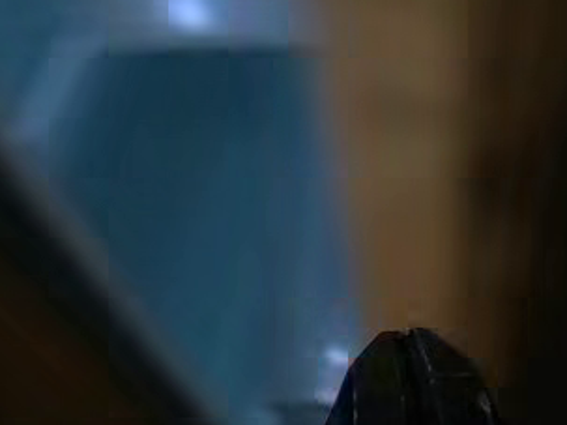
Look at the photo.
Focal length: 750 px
The picture puts the spot at pixel <386, 390> at a depth of 8.4 cm.
Seen from the camera, the spot at pixel <412, 347> lies at a depth of 9.3 cm.
The estimated distance from the spot at pixel <386, 390> to the spot at pixel <397, 399> is 0.2 cm.
In camera coordinates, the spot at pixel <418, 412> has a depth of 8.0 cm.
The spot at pixel <397, 399> has a depth from the camera of 8.3 cm.
Measured in 3D, the distance from the spot at pixel <418, 412> to the spot at pixel <412, 347> is 1.4 cm.
